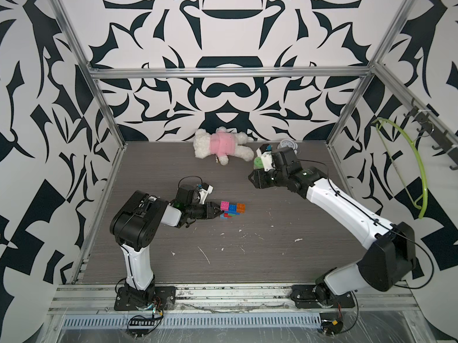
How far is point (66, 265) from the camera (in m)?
0.83
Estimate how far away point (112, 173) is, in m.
1.16
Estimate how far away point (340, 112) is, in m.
1.13
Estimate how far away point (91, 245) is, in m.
0.89
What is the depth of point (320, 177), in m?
0.57
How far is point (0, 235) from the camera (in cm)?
57.0
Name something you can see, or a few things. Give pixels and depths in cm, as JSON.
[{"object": "aluminium cage frame", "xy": [387, 311], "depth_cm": 73.5}, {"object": "white plush toy pink shirt", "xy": [222, 143], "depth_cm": 109.8}]
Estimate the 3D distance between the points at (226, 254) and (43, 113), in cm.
80.8
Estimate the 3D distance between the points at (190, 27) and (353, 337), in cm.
118.5
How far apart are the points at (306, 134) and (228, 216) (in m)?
0.68
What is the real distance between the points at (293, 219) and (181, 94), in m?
0.76
